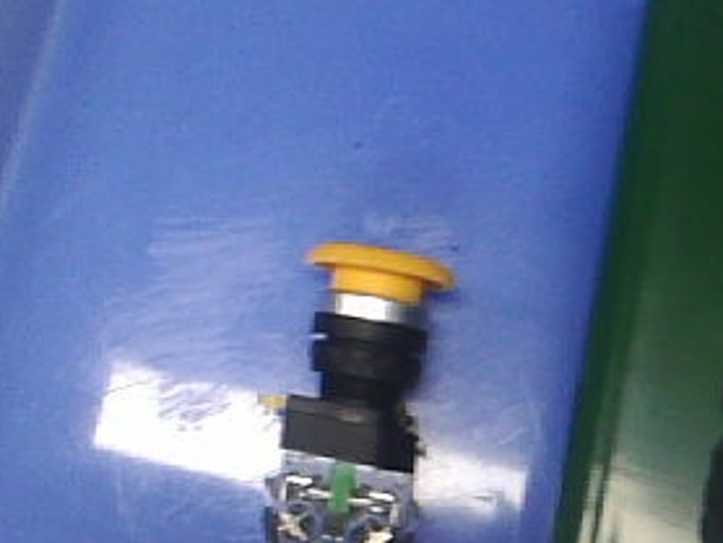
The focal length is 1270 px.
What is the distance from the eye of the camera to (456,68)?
1.171 ft

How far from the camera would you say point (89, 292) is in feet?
1.148

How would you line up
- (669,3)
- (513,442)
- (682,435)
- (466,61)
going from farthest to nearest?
(466,61) > (513,442) > (669,3) > (682,435)

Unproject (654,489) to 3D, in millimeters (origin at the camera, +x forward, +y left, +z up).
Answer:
(266, -59, -44)

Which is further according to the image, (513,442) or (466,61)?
(466,61)

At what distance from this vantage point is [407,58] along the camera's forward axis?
1.177 ft

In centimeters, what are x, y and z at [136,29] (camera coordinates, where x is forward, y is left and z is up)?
(36.7, 6.6, 7.1)

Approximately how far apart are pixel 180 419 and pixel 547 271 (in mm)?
105

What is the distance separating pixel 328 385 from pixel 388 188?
65 mm

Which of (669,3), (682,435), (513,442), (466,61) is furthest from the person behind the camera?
(466,61)

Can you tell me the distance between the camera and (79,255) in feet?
1.156

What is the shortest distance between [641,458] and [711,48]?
93 mm

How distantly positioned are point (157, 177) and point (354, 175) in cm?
5.6

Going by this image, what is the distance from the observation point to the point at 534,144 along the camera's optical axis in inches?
13.75

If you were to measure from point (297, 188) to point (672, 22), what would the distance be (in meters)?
0.113

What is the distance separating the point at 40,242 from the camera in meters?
0.354

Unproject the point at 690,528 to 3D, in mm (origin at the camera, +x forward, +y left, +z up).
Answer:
(264, -66, -51)

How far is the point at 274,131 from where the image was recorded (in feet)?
1.172

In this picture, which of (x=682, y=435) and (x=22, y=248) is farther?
(x=22, y=248)

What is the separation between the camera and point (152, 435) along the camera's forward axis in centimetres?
34.0

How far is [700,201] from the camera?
280mm

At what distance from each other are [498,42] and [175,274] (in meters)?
0.111
